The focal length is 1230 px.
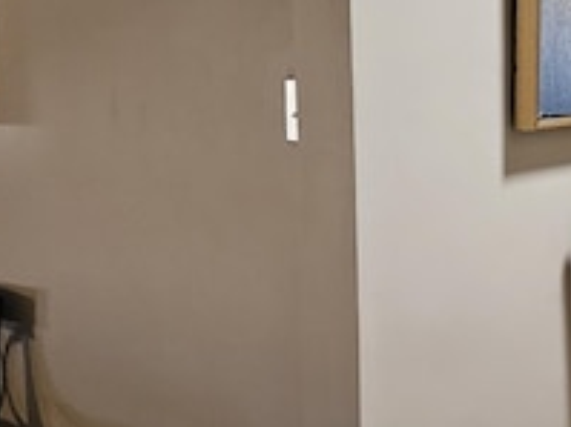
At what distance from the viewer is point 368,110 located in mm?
1954

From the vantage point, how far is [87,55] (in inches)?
106

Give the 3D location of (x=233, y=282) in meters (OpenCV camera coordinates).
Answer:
(-0.09, 0.13, 2.38)

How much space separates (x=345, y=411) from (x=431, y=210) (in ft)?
1.19

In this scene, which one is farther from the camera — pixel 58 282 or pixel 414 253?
pixel 58 282

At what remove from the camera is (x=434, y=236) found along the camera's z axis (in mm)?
2075

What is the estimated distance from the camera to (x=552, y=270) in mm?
2297

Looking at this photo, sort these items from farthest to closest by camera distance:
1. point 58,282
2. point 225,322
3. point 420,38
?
point 58,282
point 225,322
point 420,38

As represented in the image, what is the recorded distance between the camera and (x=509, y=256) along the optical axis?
7.25 feet

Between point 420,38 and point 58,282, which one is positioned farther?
point 58,282

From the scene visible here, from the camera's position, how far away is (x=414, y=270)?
205 centimetres

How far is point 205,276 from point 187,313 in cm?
10

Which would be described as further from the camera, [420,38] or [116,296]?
[116,296]

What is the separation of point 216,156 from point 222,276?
23 centimetres

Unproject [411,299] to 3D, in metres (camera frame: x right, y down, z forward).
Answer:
(0.21, 0.14, 2.05)

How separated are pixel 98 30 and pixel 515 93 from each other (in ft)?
3.06

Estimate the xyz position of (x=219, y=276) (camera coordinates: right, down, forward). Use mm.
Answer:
(-121, 121, 2415)

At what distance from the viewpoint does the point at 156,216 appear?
255 centimetres

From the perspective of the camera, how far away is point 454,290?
2.12 meters

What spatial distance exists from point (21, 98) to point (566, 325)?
135 cm

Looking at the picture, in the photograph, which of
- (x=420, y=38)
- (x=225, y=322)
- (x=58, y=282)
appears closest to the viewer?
(x=420, y=38)

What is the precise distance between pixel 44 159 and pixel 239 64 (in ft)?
2.39

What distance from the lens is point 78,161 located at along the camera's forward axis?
9.03 feet
